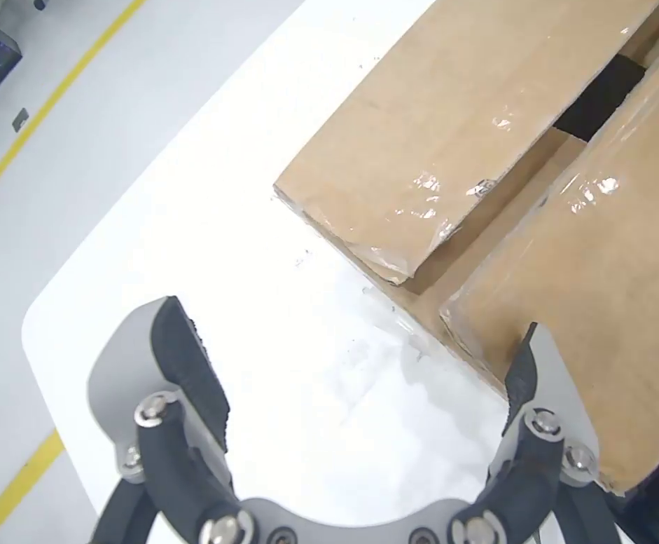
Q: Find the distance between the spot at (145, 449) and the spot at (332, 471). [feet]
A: That's roughly 1.0 feet.
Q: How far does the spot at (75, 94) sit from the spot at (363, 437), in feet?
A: Close to 6.8 feet.
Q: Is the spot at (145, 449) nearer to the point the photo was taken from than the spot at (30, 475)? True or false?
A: True.
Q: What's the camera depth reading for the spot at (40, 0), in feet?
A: Approximately 6.5 feet.
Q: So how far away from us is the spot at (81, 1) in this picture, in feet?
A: It's about 6.1 feet away.
